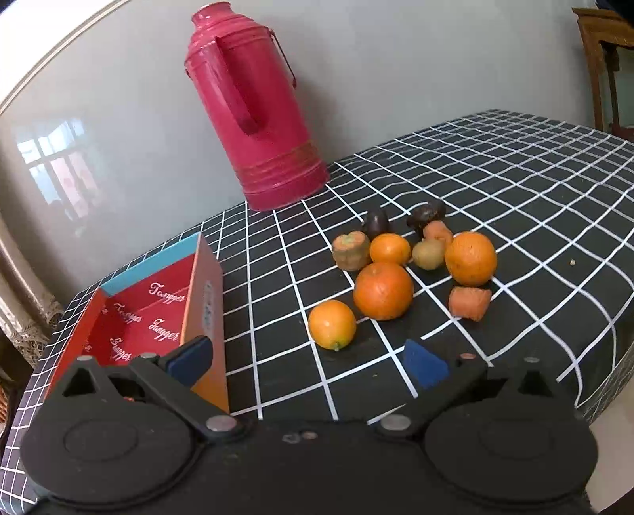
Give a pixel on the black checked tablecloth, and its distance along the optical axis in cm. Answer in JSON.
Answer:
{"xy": [534, 205], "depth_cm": 22.8}

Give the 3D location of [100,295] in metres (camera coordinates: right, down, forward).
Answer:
(-0.264, 0.033, 0.301)

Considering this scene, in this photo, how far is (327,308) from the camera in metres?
0.19

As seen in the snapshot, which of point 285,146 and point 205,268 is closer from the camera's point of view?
point 205,268

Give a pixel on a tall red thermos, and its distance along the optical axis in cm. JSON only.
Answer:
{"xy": [253, 107], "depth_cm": 35.6}

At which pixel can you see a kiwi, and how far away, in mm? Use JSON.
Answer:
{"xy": [428, 254], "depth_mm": 205}

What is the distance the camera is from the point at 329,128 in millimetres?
533

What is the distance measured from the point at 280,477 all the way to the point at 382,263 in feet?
0.55

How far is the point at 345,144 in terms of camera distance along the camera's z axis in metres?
0.55

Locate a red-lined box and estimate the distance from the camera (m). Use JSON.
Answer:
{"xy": [142, 317], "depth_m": 0.317}

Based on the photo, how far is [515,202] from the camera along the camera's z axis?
0.24m

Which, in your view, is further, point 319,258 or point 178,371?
point 319,258

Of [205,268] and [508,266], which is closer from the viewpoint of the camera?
[508,266]

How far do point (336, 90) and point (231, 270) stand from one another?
41.0 centimetres

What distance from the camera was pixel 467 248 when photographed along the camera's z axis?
174mm

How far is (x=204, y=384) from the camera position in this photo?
16.0cm

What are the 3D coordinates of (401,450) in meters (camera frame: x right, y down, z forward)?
(0.019, 0.037, 0.050)

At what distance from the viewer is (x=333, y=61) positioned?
469 mm

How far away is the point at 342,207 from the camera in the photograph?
36.7cm

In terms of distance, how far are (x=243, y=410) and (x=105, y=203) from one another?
1.812 ft

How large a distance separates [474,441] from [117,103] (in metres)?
0.66
